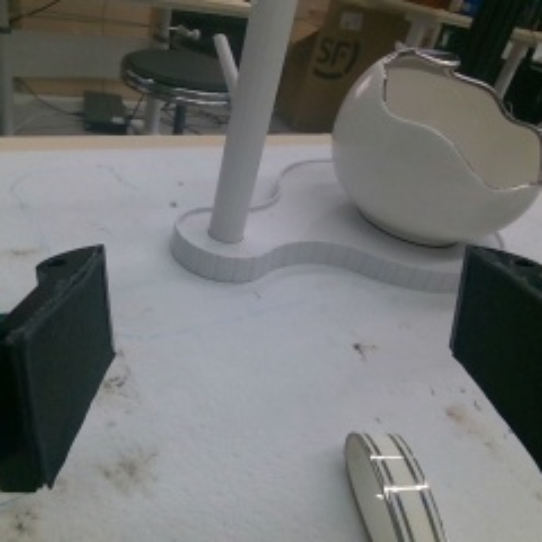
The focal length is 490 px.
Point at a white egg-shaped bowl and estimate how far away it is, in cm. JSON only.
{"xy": [441, 163], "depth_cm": 26.4}
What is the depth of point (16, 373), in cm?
6.4
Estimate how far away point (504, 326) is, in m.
0.088
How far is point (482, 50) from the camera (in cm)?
148.8
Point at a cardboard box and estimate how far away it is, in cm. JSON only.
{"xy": [330, 55], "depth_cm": 245.5}
